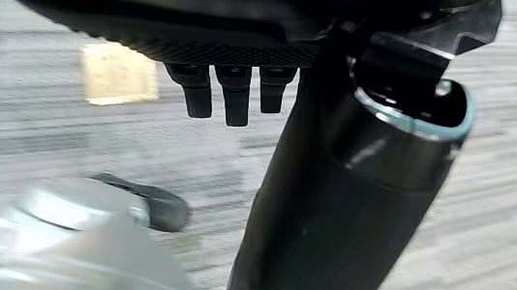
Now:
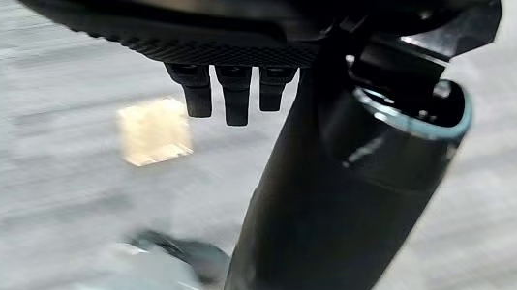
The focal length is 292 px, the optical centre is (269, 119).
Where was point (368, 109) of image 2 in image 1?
on the gripper
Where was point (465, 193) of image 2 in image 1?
hidden
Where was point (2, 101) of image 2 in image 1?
out of view
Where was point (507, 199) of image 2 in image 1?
hidden
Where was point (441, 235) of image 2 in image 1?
hidden
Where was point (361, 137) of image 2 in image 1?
on the gripper
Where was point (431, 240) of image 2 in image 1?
hidden
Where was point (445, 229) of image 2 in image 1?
hidden
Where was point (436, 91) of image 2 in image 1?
on the gripper
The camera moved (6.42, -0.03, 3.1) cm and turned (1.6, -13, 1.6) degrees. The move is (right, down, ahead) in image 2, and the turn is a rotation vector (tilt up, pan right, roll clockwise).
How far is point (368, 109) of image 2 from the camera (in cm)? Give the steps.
In image 1: it moves with the camera, so can't triangulate
Depth ≈ 6.0 cm
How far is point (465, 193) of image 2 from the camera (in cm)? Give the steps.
In image 1: hidden, so can't triangulate
Depth ≈ 60.9 cm
